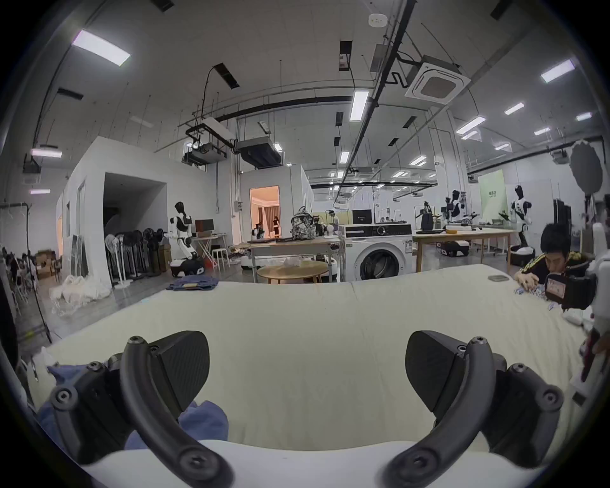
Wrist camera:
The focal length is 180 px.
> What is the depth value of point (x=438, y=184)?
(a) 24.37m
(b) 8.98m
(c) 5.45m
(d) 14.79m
c
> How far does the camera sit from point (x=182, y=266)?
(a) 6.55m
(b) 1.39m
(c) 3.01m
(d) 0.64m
c
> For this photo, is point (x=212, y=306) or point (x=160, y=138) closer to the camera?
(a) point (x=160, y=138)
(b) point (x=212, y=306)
b
